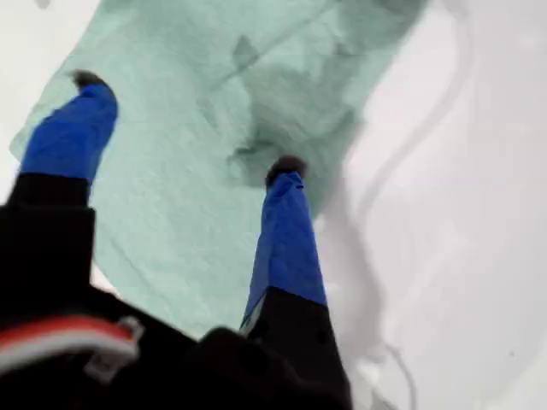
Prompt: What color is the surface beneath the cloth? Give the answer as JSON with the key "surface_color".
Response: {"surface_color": "white"}

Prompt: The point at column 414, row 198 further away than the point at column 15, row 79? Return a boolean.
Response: False

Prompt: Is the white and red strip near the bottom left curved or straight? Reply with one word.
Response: Curved

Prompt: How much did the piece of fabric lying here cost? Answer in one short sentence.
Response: I can't tell its price from the photo.

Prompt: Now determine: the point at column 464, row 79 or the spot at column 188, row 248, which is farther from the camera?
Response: spot at column 188, row 248

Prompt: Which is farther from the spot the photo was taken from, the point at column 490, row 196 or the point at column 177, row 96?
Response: point at column 177, row 96

